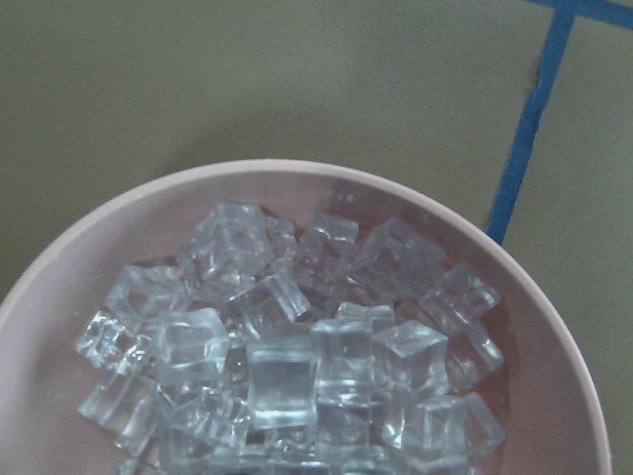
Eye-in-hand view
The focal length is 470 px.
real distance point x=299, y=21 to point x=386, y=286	14.2cm
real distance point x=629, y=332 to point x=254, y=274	18.6cm
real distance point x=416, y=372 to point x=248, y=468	7.2cm
